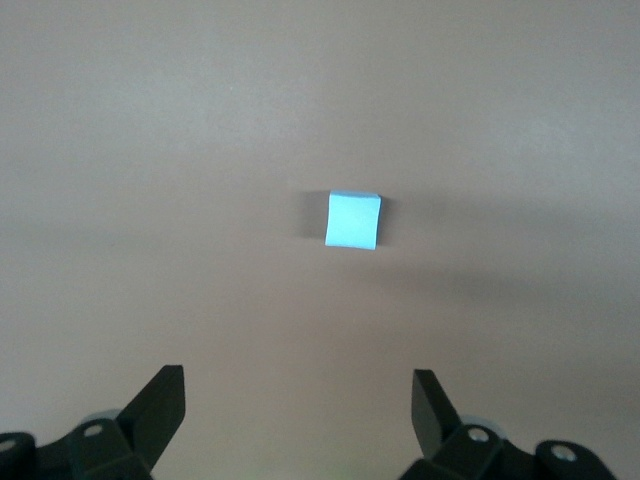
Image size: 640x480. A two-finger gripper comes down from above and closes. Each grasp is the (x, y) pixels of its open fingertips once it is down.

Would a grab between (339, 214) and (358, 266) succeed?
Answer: No

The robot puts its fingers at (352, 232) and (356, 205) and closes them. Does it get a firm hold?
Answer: No

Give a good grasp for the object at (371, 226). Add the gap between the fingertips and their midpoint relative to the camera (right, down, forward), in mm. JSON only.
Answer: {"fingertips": [[320, 214], [383, 220]], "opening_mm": 78, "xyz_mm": [36, -33, 480]}

